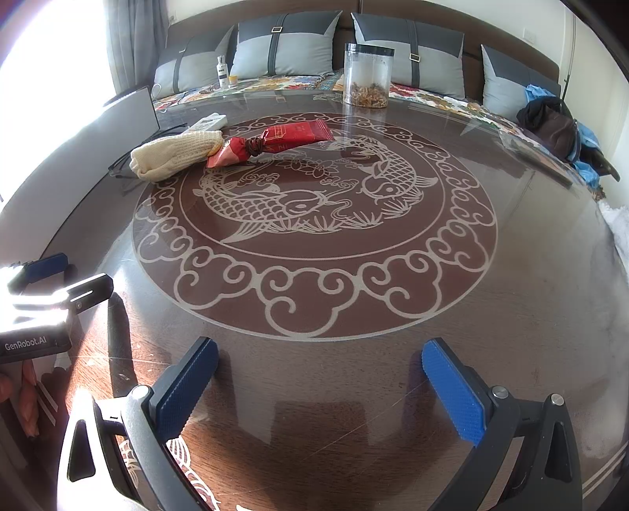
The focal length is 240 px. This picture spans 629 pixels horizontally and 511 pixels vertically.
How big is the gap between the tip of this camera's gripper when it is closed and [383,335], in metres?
0.034

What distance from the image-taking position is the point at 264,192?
0.185 meters

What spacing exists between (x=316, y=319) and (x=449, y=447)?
9.7 cm

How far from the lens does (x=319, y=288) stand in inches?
5.25

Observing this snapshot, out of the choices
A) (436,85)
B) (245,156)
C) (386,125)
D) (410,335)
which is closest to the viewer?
(410,335)

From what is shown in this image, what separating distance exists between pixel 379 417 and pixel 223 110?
0.491 meters

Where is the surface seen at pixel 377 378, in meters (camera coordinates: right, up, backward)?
(0.028, -0.051, -0.104)

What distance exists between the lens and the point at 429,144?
10.03 inches

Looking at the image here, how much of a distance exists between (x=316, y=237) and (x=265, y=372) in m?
0.089

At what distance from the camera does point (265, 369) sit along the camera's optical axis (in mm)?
107

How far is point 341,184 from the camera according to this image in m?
0.192

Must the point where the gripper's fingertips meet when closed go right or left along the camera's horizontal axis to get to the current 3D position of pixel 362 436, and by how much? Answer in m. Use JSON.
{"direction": "right", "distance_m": 0.018}

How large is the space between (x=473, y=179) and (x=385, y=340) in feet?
0.701

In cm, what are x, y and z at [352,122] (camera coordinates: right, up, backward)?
(4.6, 20.0, -28.4)

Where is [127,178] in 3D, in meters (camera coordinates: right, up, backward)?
(-0.249, 0.120, -0.228)

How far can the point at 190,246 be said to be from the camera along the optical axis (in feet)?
0.502

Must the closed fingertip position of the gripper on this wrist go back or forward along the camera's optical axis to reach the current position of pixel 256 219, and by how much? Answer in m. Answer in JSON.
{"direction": "forward", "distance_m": 0.038}

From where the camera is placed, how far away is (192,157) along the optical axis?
0.654 feet

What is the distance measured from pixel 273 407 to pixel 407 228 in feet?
0.460

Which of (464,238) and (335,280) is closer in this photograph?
(335,280)

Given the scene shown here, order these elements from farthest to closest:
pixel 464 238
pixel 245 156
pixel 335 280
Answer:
pixel 245 156 → pixel 464 238 → pixel 335 280

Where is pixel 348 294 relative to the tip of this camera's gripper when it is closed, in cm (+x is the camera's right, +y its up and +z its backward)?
(1.5, 2.3, -0.2)

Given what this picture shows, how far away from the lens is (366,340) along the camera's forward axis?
0.116 metres

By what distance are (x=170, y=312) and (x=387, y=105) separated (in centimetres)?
45.4

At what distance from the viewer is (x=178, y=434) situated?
6.1cm

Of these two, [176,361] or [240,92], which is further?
[240,92]

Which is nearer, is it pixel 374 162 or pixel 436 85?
pixel 374 162
